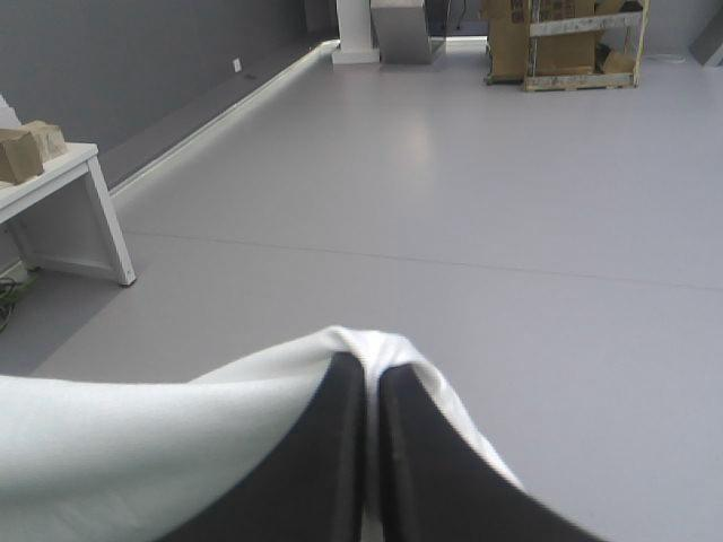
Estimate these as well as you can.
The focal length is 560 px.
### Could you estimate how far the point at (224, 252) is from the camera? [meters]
Approximately 2.54 metres.

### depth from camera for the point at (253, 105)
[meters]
Approximately 4.48 metres.

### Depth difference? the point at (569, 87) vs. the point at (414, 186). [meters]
Approximately 1.18 metres.

